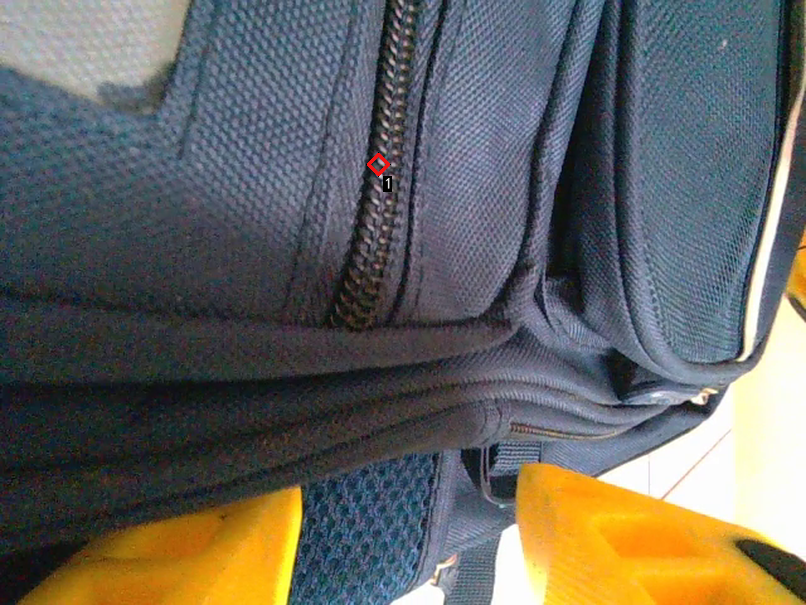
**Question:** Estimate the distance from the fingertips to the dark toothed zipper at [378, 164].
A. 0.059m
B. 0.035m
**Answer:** A. 0.059m

